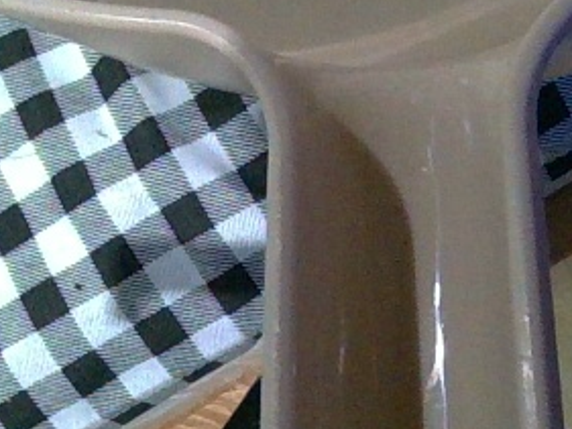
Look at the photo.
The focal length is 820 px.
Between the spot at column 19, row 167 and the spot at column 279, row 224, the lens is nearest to the spot at column 279, row 224.
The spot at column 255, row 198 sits 18.8 centimetres from the camera.
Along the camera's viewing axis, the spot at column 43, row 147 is 19.7 centimetres out.
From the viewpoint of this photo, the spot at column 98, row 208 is 19.2 centimetres away.
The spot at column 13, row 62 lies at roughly 20.4 centimetres from the camera.
